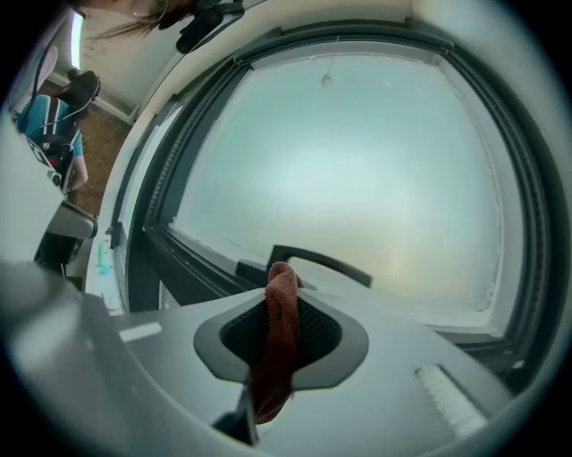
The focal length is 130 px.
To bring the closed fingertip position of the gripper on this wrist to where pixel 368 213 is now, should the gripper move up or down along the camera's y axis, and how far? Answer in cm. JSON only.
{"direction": "up", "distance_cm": 6.8}

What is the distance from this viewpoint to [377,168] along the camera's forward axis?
174mm

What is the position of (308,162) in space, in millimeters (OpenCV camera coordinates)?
(40, -108, 219)

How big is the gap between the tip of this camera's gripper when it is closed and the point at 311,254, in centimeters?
5.9

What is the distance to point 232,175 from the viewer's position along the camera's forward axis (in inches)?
11.20

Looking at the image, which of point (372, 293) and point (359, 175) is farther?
point (359, 175)

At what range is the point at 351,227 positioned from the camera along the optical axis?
17.5cm

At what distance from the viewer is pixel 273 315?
8.3 cm

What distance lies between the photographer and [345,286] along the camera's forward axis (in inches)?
6.41

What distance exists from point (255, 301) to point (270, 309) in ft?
0.043

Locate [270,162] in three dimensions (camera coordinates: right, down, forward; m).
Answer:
(-0.030, -0.123, 0.249)

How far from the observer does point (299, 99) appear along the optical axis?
0.260m

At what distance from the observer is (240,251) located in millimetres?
234

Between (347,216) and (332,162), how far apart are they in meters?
0.094

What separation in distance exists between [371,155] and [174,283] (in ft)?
1.330

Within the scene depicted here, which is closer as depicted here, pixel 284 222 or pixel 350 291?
pixel 350 291

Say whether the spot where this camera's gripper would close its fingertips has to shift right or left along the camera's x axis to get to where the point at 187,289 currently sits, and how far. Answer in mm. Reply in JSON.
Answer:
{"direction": "left", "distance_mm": 150}

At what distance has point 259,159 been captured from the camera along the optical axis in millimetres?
262

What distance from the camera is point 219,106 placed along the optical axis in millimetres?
368

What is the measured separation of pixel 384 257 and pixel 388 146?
0.176 metres

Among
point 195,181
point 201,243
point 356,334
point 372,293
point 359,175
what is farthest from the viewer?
point 195,181

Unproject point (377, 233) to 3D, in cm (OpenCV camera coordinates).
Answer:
(12.3, 1.2, 16.1)

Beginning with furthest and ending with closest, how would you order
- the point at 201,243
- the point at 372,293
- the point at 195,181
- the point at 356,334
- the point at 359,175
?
1. the point at 195,181
2. the point at 201,243
3. the point at 359,175
4. the point at 372,293
5. the point at 356,334

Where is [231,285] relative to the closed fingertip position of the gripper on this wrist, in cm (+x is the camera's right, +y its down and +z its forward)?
(-6.3, 2.4, 5.1)

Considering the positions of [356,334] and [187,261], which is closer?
[356,334]

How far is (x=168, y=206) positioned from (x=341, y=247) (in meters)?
0.458

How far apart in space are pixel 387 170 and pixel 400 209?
0.063 meters
